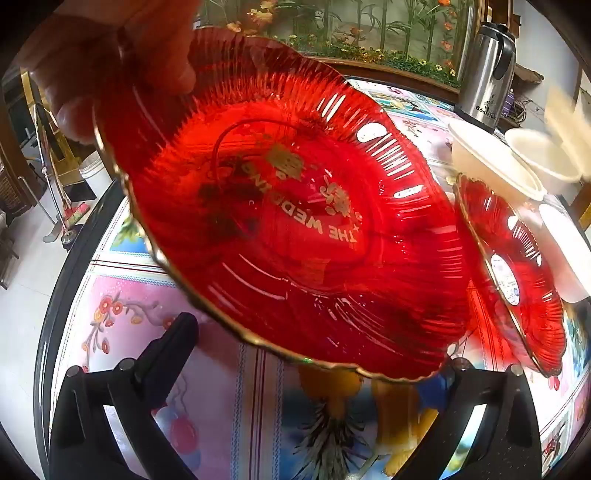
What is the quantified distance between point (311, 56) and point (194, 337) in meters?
1.32

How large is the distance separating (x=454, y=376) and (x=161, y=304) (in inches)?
6.02

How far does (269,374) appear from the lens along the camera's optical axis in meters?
0.10

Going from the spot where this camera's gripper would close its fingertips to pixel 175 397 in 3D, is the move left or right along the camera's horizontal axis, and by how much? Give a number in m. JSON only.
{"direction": "left", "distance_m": 0.063}

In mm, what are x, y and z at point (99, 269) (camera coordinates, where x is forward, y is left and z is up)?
(131, 156, -17)

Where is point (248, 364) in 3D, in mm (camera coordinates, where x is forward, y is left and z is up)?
(103, 24, -58)

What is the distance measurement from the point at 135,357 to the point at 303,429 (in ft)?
0.33

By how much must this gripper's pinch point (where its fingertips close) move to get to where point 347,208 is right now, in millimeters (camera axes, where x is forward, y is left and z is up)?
(21, -36, 63)

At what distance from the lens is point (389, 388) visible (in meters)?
0.10

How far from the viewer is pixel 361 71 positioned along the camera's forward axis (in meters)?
0.92

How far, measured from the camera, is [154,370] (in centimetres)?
6.3

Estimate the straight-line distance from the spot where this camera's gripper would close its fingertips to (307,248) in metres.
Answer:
0.04

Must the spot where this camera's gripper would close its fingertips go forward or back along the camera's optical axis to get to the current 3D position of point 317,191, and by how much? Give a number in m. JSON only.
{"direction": "forward", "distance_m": 0.025}

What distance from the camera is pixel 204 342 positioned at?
0.11 metres

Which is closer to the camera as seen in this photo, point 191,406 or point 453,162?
point 191,406

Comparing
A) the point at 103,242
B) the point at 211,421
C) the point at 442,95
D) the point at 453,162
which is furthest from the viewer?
the point at 442,95

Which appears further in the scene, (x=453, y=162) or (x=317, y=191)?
(x=453, y=162)

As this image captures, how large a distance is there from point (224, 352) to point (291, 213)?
0.301ft

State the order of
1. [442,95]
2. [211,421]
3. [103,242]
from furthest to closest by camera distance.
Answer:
[442,95]
[103,242]
[211,421]

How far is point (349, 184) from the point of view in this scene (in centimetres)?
16.1

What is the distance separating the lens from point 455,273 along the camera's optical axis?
4.79 inches

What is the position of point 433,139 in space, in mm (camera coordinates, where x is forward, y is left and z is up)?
(248, -194, 154)

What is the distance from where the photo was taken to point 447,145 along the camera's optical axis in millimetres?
243

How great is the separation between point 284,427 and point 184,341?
6.3 cm

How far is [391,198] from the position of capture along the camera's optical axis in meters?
0.16

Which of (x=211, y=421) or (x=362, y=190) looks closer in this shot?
(x=211, y=421)

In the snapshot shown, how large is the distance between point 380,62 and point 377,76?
9.8 cm
